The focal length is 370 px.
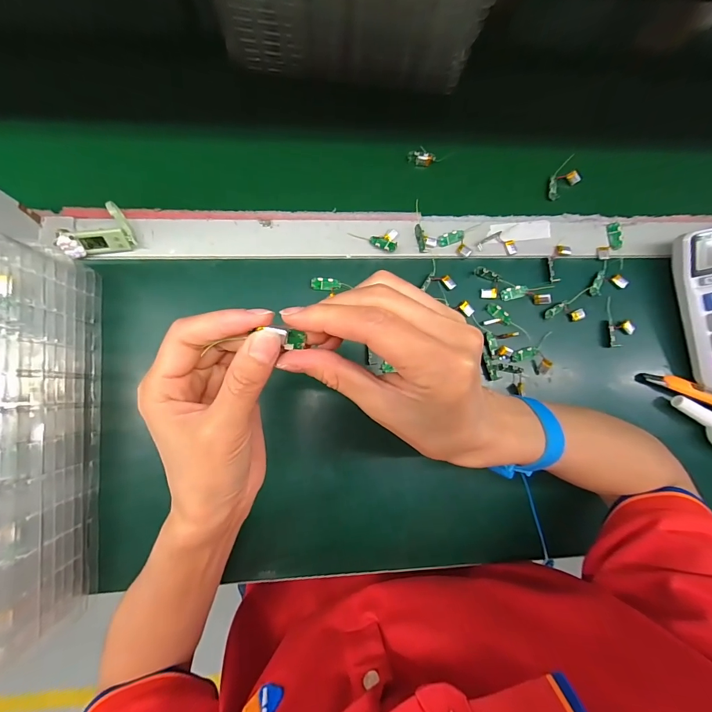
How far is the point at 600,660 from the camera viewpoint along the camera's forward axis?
20.4 centimetres

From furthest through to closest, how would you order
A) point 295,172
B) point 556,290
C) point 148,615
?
1. point 295,172
2. point 556,290
3. point 148,615

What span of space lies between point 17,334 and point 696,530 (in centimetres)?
48.3

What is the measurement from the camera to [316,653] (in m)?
0.281

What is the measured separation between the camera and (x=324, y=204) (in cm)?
95.3

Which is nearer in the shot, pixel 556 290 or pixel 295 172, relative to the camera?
pixel 556 290

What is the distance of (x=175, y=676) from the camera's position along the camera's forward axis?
277mm

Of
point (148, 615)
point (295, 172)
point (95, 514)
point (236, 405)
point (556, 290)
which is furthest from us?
point (295, 172)

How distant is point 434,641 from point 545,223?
15.61 inches

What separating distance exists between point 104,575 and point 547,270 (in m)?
0.509

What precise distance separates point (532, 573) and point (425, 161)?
40.6 centimetres

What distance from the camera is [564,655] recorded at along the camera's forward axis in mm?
214

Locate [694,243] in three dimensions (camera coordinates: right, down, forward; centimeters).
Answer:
(32.5, -10.9, 35.3)

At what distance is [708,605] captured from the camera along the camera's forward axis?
21.0cm

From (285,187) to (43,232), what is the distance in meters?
0.671

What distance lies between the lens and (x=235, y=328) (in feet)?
0.591

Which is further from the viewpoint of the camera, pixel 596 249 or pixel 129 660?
pixel 596 249

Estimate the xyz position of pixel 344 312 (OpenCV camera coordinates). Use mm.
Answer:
(-5, -20, 167)

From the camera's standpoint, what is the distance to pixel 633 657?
19.9 centimetres

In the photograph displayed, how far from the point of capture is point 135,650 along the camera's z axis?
26.1 cm

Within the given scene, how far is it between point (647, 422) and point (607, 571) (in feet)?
0.662

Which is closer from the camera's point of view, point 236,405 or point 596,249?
point 236,405

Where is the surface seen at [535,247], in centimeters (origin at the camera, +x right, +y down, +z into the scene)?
(18.7, -11.3, 38.2)
